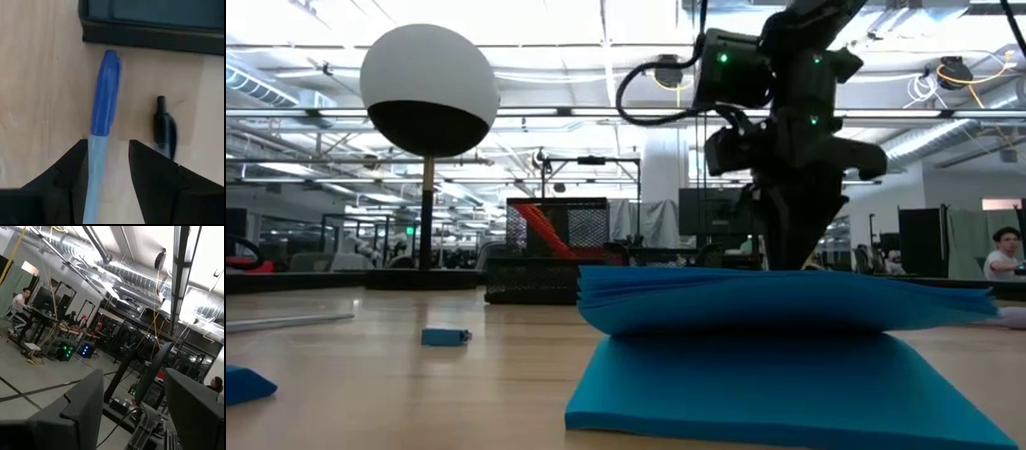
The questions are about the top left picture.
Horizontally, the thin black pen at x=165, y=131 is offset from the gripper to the right.
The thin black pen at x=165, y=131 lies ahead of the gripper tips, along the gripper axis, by 22 millimeters.
